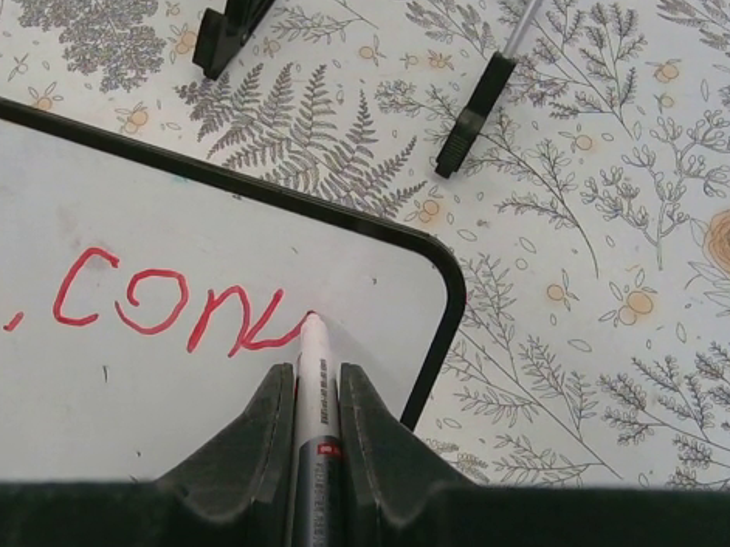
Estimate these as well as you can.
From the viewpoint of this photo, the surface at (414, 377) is 0.192 metres away.
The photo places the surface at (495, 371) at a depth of 0.305 metres.
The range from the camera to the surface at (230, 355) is 0.195 metres.
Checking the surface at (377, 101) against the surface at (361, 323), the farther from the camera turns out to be the surface at (377, 101).
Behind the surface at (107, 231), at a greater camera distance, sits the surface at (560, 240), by 0.140 metres.
